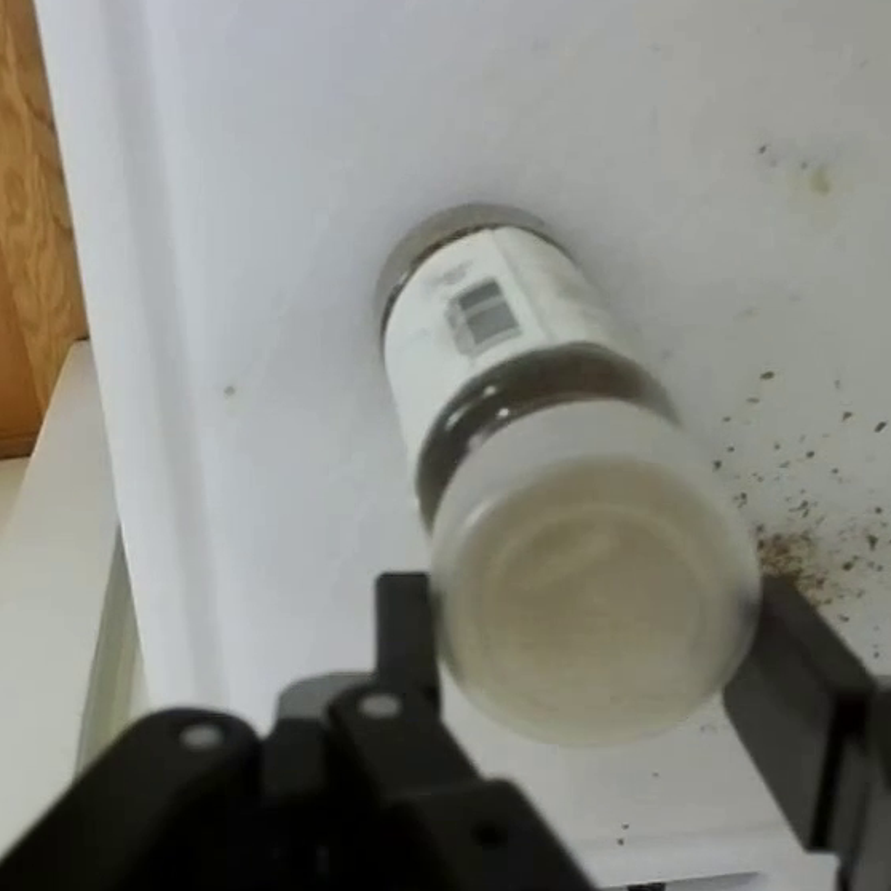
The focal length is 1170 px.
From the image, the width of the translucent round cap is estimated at 4.3 centimetres.
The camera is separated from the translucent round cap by 15.8 centimetres.
